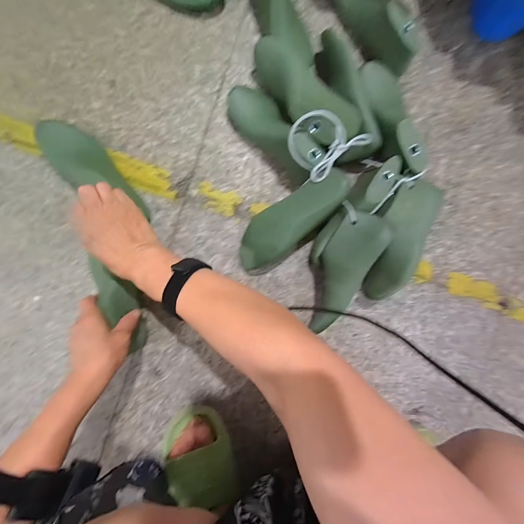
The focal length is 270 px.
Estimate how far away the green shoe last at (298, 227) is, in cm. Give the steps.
Endpoints: (240, 261), (348, 177)
Actual size ≈ 21.1 cm
Size in pixels = √((348 - 240)² + (261 - 177)²) = 137 px
Depth = focal length · actual size / size in pixels = 270 · 21.1 / 137 = 41.6 cm
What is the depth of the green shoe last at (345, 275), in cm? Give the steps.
Endpoints: (379, 217), (308, 326)
Actual size ≈ 20.6 cm
Size in pixels = √((379 - 308)² + (326 - 217)²) = 130 px
Depth = focal length · actual size / size in pixels = 270 · 20.6 / 130 = 42.8 cm
